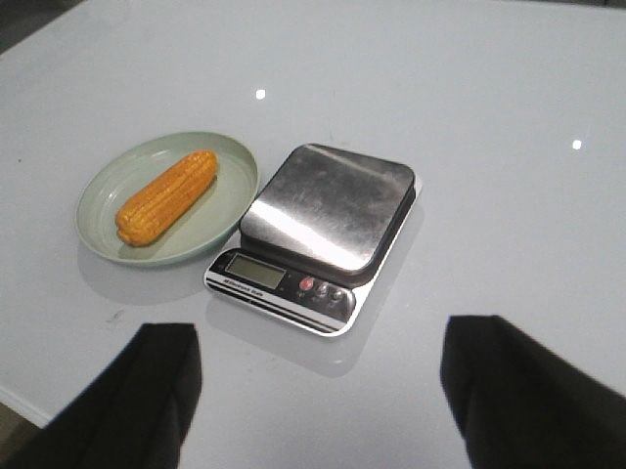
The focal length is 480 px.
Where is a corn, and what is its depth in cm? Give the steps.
Location: (159, 204)
Endpoints: (121, 238), (214, 153)
Apparent span = √((214 - 121)² + (238 - 153)²) = 126 px
Actual span ≈ 13.4 cm
Distance from the camera = focal length × actual span / apparent span = 480 × 13.4 / 126 = 51.0 cm
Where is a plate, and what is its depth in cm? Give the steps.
Location: (207, 224)
Endpoints: (79, 233), (256, 166)
Apparent span = √((256 - 79)² + (233 - 166)²) = 189 px
Actual span ≈ 19.4 cm
Distance from the camera = focal length × actual span / apparent span = 480 × 19.4 / 189 = 49.3 cm
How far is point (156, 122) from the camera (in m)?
0.659
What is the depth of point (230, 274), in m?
0.434
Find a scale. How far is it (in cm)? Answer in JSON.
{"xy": [303, 259], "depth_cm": 42.1}
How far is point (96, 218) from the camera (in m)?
0.521
